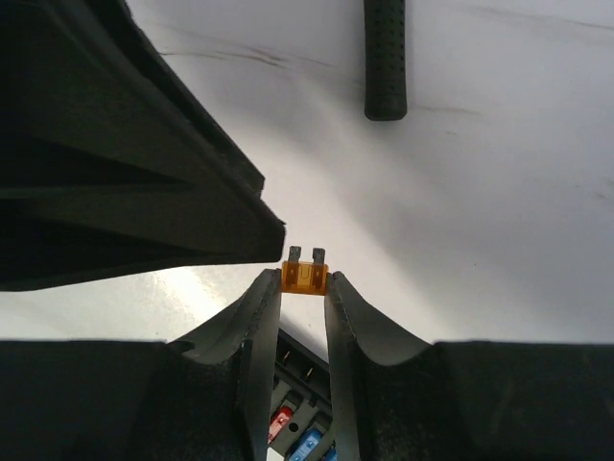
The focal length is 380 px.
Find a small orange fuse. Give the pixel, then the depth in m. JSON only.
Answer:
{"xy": [305, 277], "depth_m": 0.148}

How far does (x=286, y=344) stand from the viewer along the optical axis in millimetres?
207

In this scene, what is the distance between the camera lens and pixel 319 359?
0.687 ft

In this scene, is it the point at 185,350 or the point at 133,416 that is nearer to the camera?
the point at 133,416

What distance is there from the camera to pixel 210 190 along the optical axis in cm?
10.0

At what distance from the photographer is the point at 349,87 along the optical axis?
0.20m

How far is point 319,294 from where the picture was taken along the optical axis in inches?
5.90

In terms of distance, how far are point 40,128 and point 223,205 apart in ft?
0.15

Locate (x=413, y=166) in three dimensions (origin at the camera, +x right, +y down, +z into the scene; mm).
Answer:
(53, -34, 193)

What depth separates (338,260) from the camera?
0.20 meters

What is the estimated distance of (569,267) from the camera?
18.5cm

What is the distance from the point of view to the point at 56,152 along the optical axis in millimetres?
91

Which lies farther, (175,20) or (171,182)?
(175,20)

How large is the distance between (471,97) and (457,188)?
0.148 ft

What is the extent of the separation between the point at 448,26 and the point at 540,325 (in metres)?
0.16

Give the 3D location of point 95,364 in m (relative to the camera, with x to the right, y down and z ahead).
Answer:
(-0.018, 0.011, 0.032)

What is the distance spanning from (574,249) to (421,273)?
7.4 cm

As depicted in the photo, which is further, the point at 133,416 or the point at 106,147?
the point at 106,147
